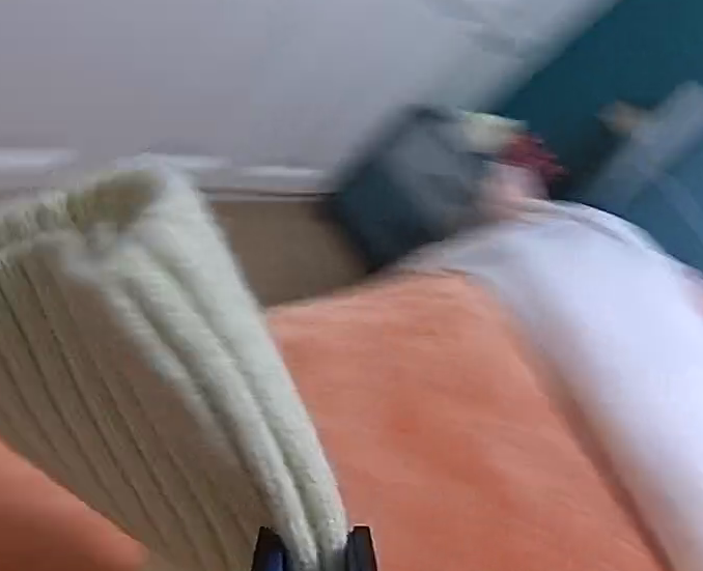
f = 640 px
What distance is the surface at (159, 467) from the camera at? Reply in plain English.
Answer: The camera is 0.12 m from the surface at (159, 467).
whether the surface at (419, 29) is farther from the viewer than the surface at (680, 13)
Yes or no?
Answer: no
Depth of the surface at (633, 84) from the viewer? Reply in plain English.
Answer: I'd say 1.58 m.
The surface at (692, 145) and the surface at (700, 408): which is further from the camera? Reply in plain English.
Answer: The farther one is the surface at (692, 145).
